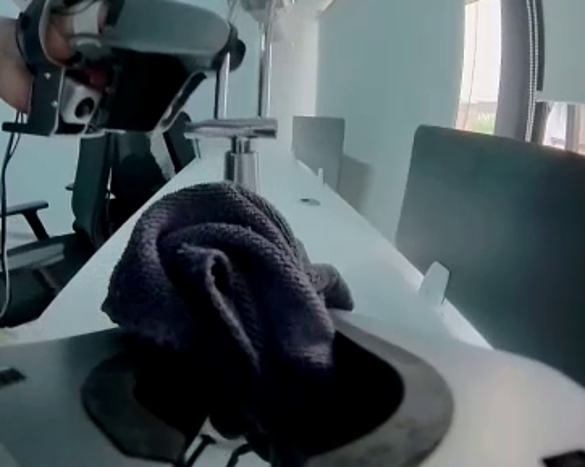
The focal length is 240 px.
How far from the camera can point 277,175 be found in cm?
102.9

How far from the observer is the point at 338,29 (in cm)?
102.1

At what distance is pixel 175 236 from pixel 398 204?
2.555 feet

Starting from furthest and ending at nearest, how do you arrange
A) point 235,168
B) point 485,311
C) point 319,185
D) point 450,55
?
point 319,185, point 450,55, point 485,311, point 235,168

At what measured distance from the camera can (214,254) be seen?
0.249 feet

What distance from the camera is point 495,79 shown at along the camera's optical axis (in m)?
0.427

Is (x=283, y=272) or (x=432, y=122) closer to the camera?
(x=283, y=272)

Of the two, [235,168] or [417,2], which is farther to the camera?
[417,2]

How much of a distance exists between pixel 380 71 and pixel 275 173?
1.957 ft

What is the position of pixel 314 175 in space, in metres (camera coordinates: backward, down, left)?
(-1.056, -0.256, -0.099)

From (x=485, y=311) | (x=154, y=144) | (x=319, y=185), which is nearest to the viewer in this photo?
(x=485, y=311)

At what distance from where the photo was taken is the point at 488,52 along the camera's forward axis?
0.403 metres

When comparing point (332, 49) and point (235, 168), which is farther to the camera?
point (332, 49)

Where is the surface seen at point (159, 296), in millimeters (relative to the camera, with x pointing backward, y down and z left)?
(-70, 21, 41)

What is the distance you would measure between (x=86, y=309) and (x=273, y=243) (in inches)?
14.05

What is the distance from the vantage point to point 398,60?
2.103 ft

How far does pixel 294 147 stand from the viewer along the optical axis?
4.522ft

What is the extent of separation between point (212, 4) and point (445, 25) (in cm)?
154.3

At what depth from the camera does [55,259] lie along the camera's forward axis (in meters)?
0.540

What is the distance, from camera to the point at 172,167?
1.188 meters

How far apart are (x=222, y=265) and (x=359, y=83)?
3.624ft

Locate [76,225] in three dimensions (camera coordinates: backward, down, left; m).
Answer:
(-0.980, -0.003, 1.083)

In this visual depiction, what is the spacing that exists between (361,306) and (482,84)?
0.588m
